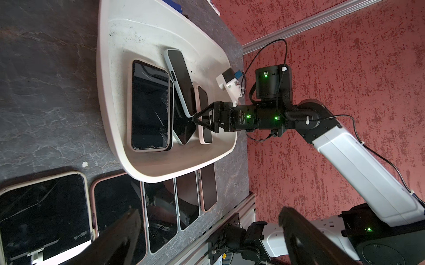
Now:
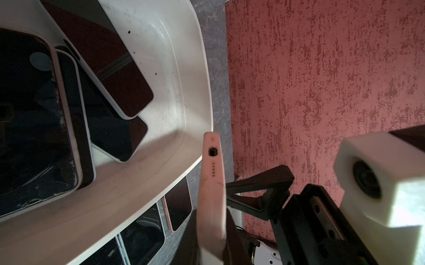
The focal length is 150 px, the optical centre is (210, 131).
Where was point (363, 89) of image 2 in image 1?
[354, 116]
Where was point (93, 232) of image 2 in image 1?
[178, 168]
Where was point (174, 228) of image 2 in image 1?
[206, 209]
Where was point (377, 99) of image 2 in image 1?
[367, 123]
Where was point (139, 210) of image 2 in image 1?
[199, 166]
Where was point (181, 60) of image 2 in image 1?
[217, 89]
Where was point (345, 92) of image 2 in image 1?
[340, 118]
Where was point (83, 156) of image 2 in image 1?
[170, 132]
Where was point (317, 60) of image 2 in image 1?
[315, 94]
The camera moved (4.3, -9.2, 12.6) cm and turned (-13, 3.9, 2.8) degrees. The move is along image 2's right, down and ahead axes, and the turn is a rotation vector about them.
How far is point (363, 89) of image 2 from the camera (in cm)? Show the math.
In image 1: (354, 116)
Lens distortion: small
Corrected for the turn = (354, 116) rotated by (13, -3.9, -2.8) degrees = (341, 75)
Shift in x = 341 - 363 = -22 px
Pixels from centre = 341 - 210 = 131 px
Depth = (focal length × move right - pixels from centre × move ahead) / shift = (150 × 4.3 - 131 × 12.6) / (-22) = (645 - 1650.6) / (-22) = -1005.6 / (-22) = 45.7 cm
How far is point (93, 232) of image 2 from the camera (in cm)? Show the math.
In image 1: (178, 168)
Lens distortion: small, but non-square pixels can throw off triangulation
Estimated depth ≈ 15.1 cm
